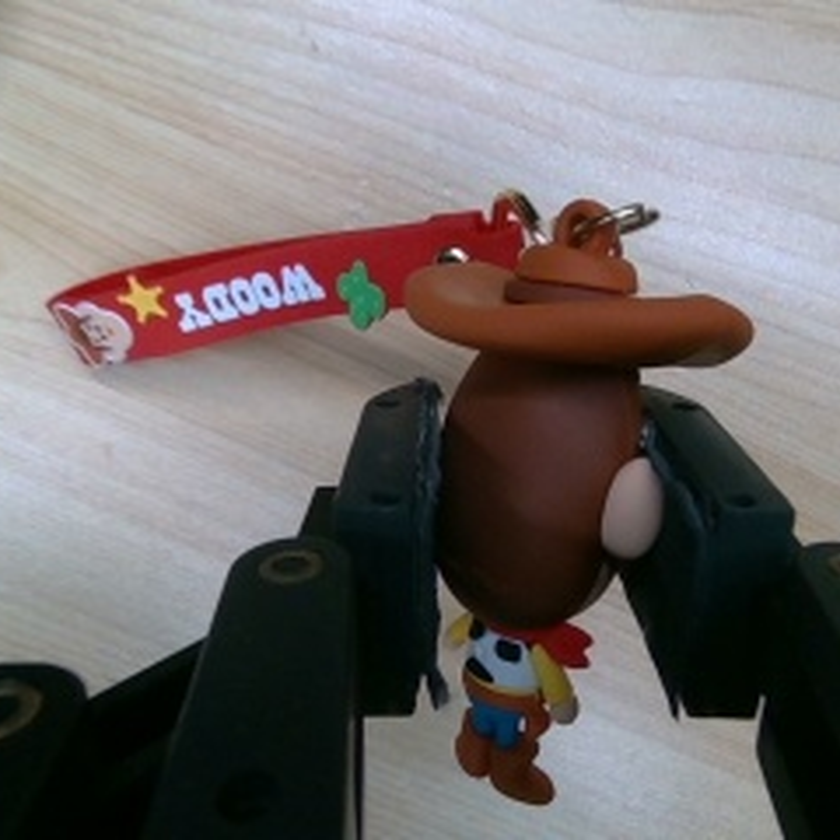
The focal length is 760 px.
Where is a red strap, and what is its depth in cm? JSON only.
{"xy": [152, 309], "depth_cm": 16.5}
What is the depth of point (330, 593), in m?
0.068
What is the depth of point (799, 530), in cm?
19.1
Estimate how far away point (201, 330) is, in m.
0.167
